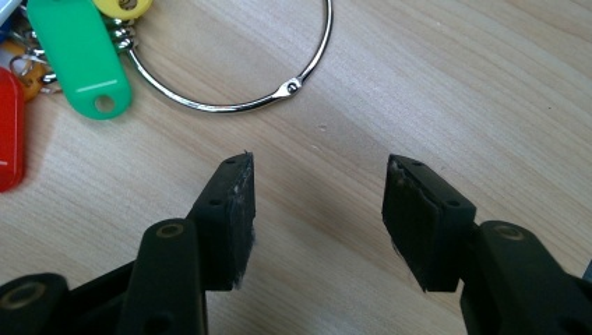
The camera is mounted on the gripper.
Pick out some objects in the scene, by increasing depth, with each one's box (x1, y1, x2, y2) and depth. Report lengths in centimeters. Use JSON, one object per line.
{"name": "green plastic key tag", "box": [28, 0, 131, 120], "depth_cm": 11.0}
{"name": "orange plastic key tag", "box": [0, 40, 46, 102], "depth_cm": 11.4}
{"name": "silver metal ring", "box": [127, 0, 334, 113], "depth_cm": 12.7}

